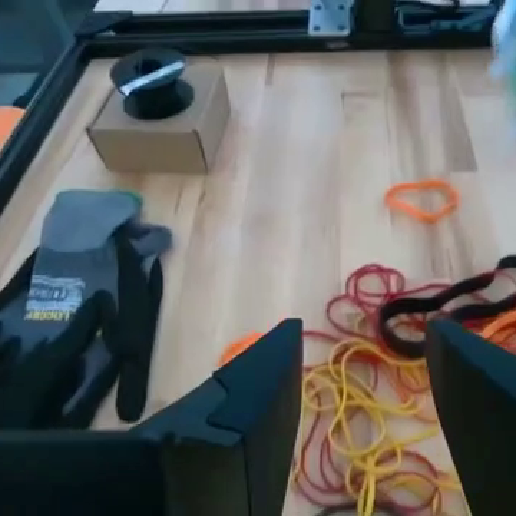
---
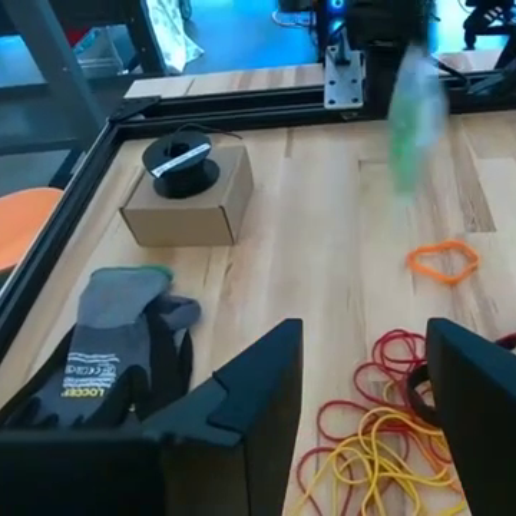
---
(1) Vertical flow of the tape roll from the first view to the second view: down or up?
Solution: Down.
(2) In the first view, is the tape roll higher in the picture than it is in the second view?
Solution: Yes.
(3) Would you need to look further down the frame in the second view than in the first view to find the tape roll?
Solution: Yes.
